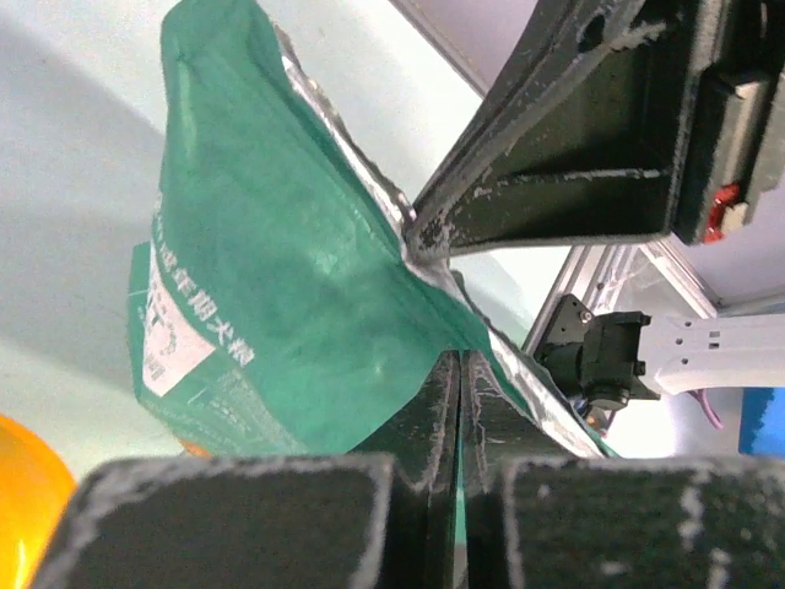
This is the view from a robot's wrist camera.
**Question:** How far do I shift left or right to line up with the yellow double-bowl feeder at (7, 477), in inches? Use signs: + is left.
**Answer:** +11.0

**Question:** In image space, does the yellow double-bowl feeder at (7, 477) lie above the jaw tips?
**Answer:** no

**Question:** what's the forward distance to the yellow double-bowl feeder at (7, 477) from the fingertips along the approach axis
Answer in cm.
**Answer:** 3.7

